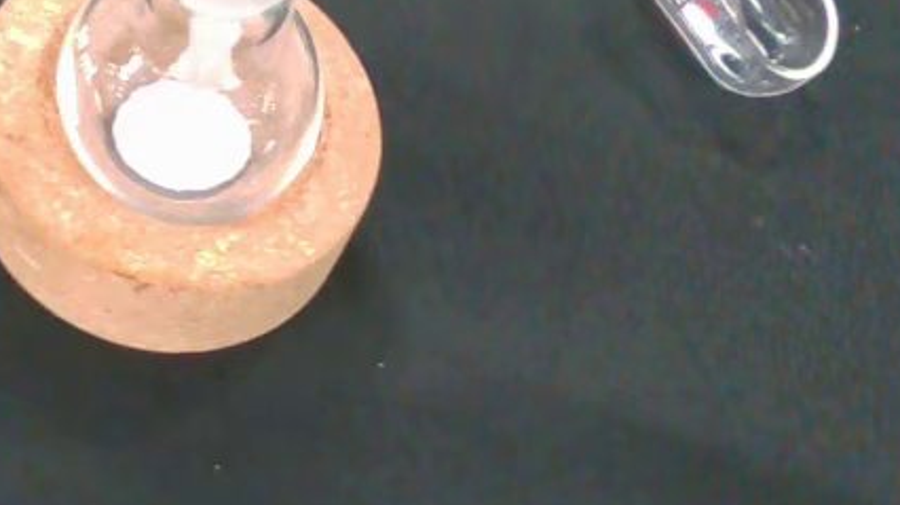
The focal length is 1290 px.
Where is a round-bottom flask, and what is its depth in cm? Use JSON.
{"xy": [191, 96], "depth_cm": 23.2}
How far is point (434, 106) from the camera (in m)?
0.30
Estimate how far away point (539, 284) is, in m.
0.29
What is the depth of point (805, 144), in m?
0.33
